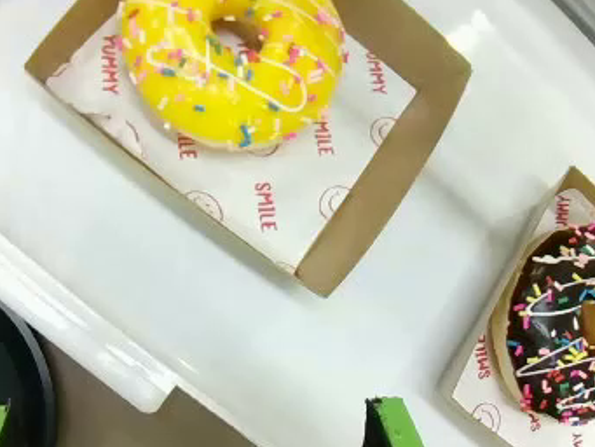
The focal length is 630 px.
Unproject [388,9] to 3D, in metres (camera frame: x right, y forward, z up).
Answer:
(0.041, 0.267, 0.094)

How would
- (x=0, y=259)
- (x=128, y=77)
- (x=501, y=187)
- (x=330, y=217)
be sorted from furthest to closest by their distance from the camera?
(x=501, y=187) > (x=330, y=217) > (x=128, y=77) > (x=0, y=259)

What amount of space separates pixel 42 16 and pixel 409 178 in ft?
0.549

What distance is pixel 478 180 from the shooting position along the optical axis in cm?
29.7

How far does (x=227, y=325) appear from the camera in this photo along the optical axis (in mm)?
246

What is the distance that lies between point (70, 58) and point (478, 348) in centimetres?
21.3

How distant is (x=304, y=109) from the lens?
0.240 metres

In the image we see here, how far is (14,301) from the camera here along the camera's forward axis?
207 millimetres

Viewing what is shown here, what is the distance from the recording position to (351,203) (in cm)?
26.5

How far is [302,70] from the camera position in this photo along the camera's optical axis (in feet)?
0.783

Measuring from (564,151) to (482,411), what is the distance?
147 millimetres

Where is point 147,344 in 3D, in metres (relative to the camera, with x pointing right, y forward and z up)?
(-0.057, 0.233, -0.047)

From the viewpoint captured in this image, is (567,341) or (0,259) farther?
(567,341)

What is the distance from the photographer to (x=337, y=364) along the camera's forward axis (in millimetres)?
259

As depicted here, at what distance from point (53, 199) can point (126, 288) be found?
45mm

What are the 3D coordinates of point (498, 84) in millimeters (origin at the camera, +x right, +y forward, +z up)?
(105, 311, 71)

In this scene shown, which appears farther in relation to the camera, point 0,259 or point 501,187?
point 501,187

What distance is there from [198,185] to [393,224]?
0.090 metres

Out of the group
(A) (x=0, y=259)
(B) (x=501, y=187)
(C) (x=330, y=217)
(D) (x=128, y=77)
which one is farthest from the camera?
(B) (x=501, y=187)

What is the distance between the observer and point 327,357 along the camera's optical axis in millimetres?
258

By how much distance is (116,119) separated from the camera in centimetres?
23.6

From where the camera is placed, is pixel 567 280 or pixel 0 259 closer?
pixel 0 259

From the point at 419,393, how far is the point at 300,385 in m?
0.056
